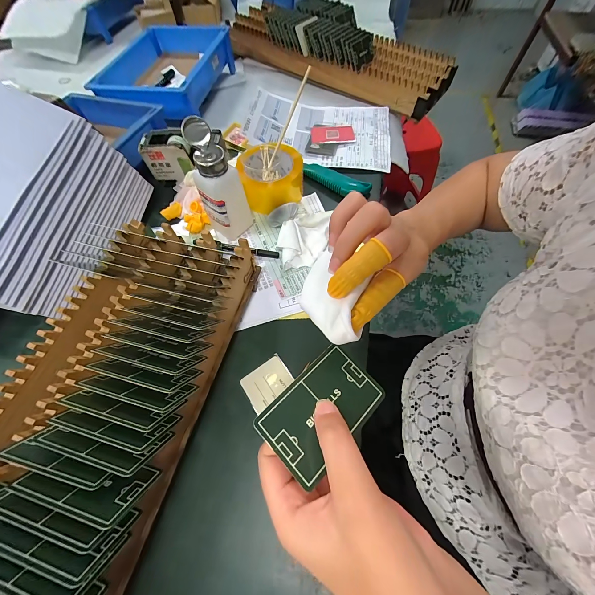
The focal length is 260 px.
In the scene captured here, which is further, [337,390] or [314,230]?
[314,230]

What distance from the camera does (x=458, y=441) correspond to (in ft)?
1.027

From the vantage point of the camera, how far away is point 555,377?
0.676 feet

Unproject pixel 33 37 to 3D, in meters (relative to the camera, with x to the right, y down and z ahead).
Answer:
(-0.701, -0.690, 0.687)

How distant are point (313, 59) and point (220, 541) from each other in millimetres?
831

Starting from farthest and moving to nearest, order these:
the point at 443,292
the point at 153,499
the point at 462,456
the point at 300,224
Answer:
1. the point at 443,292
2. the point at 300,224
3. the point at 462,456
4. the point at 153,499

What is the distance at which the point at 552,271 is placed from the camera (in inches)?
8.31

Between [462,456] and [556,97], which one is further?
[556,97]

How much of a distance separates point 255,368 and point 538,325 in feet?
0.920

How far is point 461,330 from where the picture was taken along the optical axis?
44.1 centimetres

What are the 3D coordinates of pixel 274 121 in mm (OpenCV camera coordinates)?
(-47, -359, 530)

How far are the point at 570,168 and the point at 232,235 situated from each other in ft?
1.278

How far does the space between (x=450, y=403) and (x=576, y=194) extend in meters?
0.259

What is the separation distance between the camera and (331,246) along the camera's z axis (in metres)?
0.203

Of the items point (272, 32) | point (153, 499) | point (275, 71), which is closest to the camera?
point (153, 499)

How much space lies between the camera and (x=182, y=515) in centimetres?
25.4

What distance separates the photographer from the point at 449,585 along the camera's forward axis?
0.429ft

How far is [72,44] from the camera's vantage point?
2.315 ft

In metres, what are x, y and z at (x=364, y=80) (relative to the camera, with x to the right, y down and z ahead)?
(0.145, -0.468, 0.559)

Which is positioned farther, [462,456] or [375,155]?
[375,155]

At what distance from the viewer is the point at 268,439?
16.4cm

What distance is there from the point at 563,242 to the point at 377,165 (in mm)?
342

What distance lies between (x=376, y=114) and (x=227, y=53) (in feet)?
1.321
